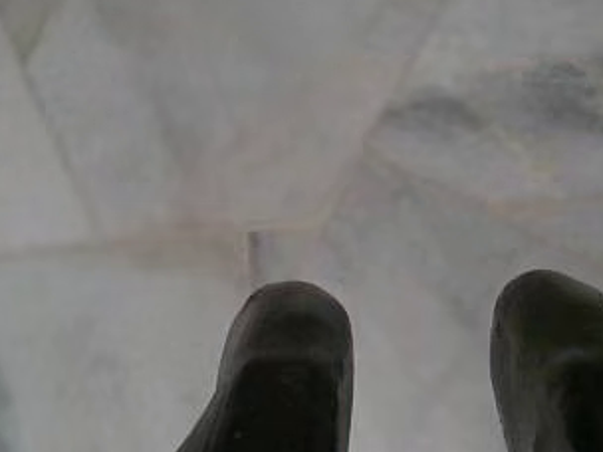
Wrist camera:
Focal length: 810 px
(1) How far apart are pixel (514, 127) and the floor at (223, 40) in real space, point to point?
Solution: 27.0 cm or so.
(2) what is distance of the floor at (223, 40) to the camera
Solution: I'd say 73.7 cm.
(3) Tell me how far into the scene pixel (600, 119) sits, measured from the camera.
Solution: About 63.9 cm.
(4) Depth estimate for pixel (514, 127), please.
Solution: That's 65.5 cm.
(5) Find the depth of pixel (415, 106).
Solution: I'd say 67.9 cm.
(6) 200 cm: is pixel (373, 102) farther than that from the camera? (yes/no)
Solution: No.
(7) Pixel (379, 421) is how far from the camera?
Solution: 65.1 cm from the camera.
